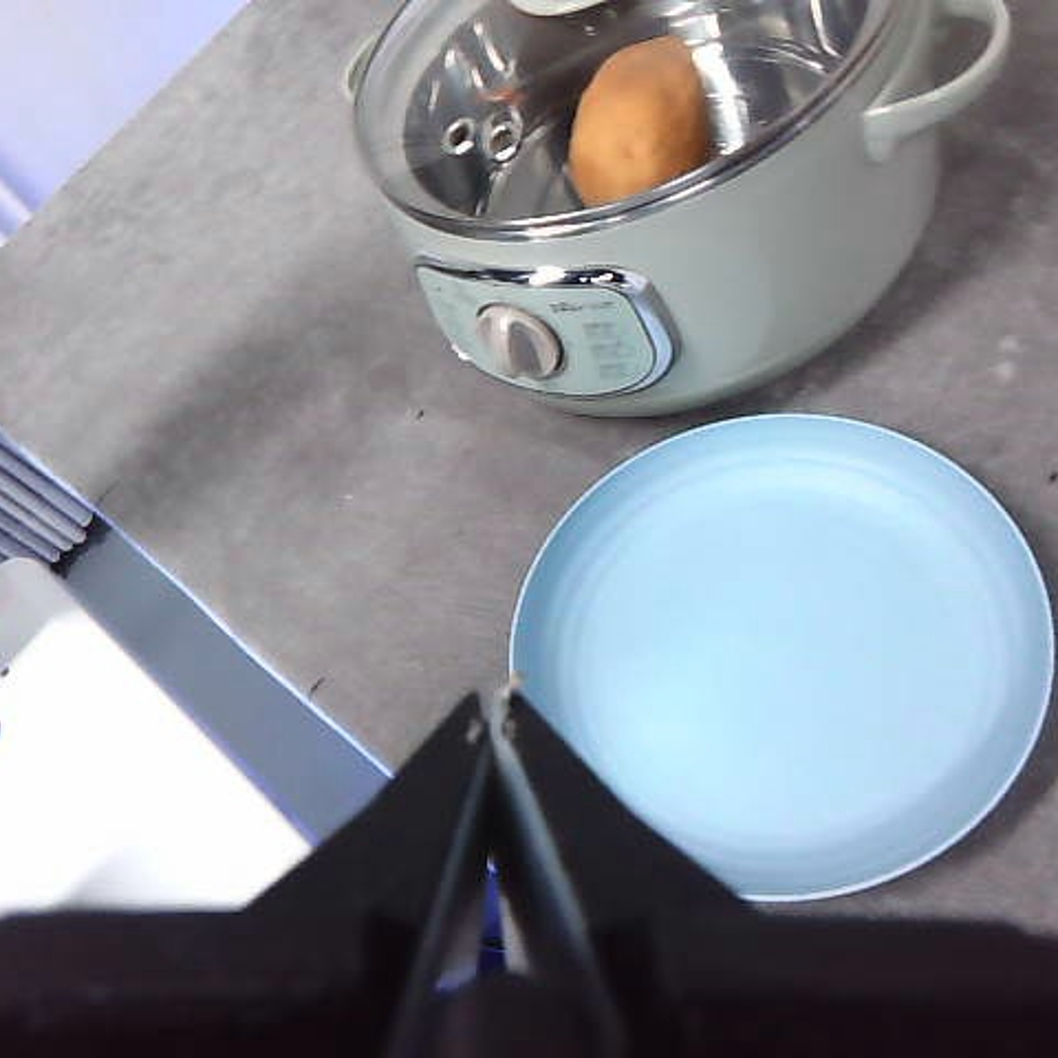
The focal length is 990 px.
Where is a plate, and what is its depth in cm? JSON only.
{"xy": [787, 629], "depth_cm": 39.5}
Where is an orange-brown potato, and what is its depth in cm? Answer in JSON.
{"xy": [640, 120], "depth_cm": 43.4}
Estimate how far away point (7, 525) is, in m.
1.621
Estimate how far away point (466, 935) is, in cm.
10.6
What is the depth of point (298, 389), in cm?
58.5
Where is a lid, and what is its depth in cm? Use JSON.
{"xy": [472, 87], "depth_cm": 50.2}
